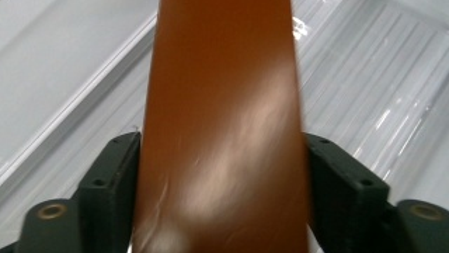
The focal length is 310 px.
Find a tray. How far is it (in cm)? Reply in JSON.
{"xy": [28, 101], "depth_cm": 17.1}
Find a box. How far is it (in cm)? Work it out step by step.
Position in the image: (225, 110)
Edge pixels: (143, 137), (303, 137)
Apparent span = 303 − 143 = 160 px
Real span ≈ 4.4 cm
Depth = focal length × real span ÷ apparent span = 310 × 4.4 ÷ 160 = 8.5 cm
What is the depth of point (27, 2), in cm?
19.2
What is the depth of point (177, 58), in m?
0.09
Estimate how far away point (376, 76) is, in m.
0.17
